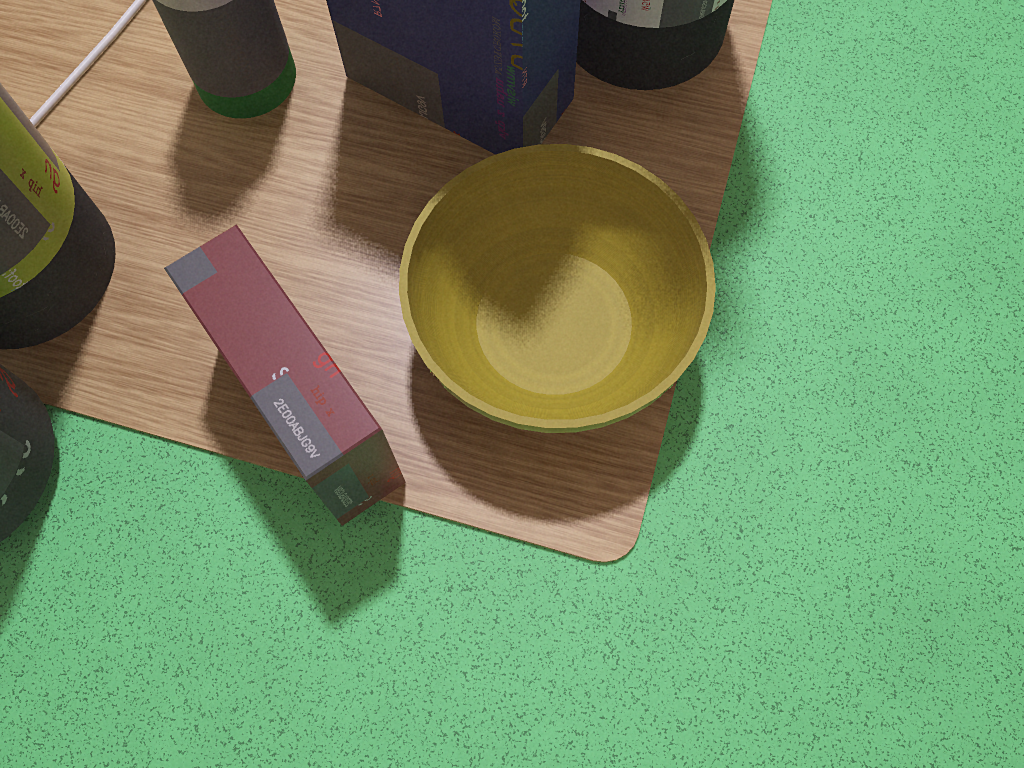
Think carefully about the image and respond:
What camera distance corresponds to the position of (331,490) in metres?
0.330

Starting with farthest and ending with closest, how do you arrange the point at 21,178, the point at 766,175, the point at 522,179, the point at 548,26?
the point at 766,175
the point at 522,179
the point at 548,26
the point at 21,178

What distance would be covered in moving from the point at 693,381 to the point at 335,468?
0.494 ft

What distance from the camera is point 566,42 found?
38.8 centimetres

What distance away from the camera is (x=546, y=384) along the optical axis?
1.257ft

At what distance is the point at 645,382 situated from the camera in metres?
0.368

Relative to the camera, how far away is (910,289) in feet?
1.320

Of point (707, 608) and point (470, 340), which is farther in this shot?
point (470, 340)

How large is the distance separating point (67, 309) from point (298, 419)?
13.7 cm

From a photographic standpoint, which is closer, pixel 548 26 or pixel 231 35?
pixel 548 26

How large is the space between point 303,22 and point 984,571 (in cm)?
36.8

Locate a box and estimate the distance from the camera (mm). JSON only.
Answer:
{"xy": [288, 374], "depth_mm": 320}

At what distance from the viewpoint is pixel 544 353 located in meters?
0.388

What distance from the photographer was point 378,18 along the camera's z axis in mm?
386

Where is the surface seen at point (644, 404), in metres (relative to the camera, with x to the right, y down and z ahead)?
(0.045, 0.007, 0.339)

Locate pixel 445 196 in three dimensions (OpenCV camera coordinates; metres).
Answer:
(-0.025, -0.070, 0.370)

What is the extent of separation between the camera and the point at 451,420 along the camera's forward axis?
1.257ft

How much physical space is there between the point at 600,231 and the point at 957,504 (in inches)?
6.75
